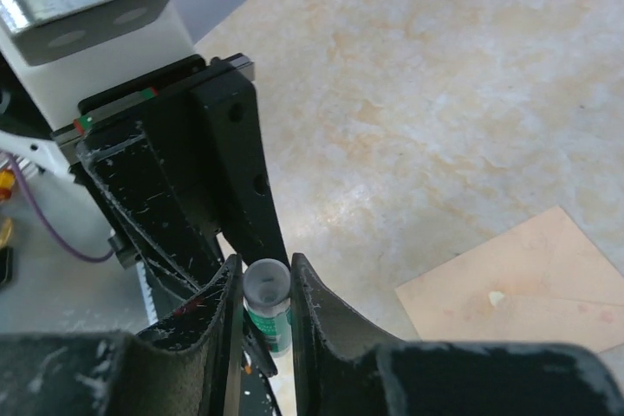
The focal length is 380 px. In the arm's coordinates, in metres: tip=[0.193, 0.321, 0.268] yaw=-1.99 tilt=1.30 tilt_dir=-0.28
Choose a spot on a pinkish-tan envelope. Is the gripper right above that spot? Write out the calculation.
Pinkish-tan envelope: at (532, 288)
Where the gripper would land: (269, 262)
Offset right in the image ≈ 0.124 m
Offset up in the image ≈ 0.024 m (measured in the arm's xy plane; from this camera angle, the point appears below the landing spot)
Image right, in the arm's axes = (cos(yaw), sin(yaw)) = (cos(-1.99), sin(-1.99)) = (-0.407, -0.913)
Image up, in the arm's axes = (-sin(yaw), cos(yaw)) = (0.913, -0.407)
Move = offset right × image right + offset up × image up = 0.124 × (-0.407, -0.913) + 0.024 × (0.913, -0.407) = (-0.029, -0.123) m
Goal = tip + move = (0.193, 0.321) + (-0.029, -0.123) = (0.164, 0.198) m
Distance to move = √((-0.029)² + (-0.123)²) = 0.126 m
Lined up (within 0.02 m)? 0.126 ≥ 0.02, so no
